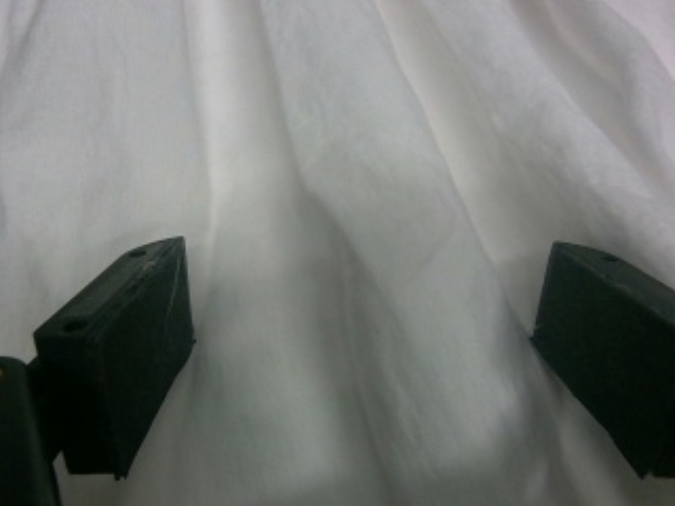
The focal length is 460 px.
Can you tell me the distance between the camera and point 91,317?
6.6 centimetres

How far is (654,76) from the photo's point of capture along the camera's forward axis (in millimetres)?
142

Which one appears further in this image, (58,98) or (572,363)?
(58,98)

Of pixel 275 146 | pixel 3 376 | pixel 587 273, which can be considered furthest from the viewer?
pixel 275 146

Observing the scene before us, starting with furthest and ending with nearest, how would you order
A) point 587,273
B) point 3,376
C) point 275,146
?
point 275,146, point 587,273, point 3,376

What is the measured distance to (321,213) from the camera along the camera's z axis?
4.53 inches

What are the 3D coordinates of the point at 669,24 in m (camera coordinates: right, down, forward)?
(0.112, -0.078, 0.158)

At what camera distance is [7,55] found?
0.145 m

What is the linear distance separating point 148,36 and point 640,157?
155 millimetres

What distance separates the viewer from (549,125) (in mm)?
127

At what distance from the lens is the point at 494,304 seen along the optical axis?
4.08 inches

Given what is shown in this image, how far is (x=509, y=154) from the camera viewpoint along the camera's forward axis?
0.129 m

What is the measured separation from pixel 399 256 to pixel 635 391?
51mm

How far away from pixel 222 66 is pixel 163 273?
0.088m

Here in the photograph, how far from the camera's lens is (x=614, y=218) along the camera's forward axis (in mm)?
111

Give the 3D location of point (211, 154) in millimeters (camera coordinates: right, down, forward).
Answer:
(-36, -28, 129)

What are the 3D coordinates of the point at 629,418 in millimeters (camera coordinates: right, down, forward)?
(48, 27, 76)

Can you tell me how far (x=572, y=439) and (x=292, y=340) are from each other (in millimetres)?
61

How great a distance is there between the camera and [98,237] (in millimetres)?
113

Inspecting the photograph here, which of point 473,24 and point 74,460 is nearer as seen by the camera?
point 74,460

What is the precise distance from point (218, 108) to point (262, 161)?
0.084 ft

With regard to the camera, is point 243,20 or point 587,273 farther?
point 243,20
